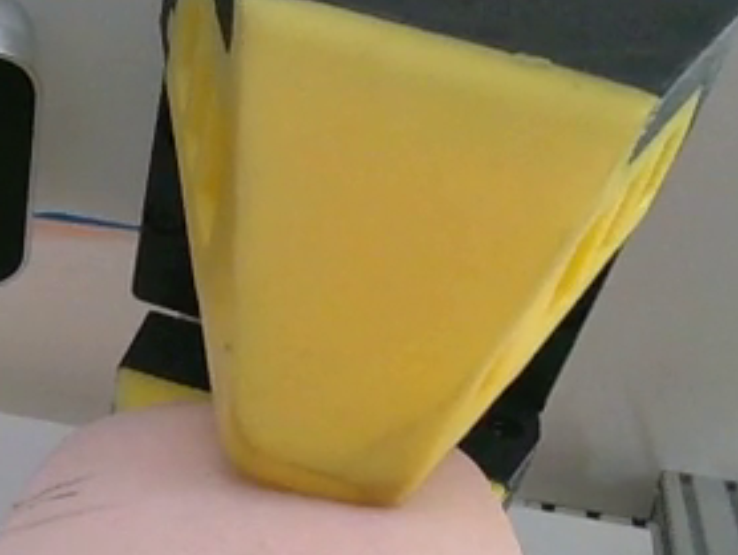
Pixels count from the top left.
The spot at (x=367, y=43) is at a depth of 8.1 cm.
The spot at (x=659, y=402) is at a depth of 73.7 cm.
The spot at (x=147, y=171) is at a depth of 16.6 cm.
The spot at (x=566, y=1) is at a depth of 9.7 cm.
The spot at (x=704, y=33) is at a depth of 9.9 cm.
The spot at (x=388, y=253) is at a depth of 8.0 cm.
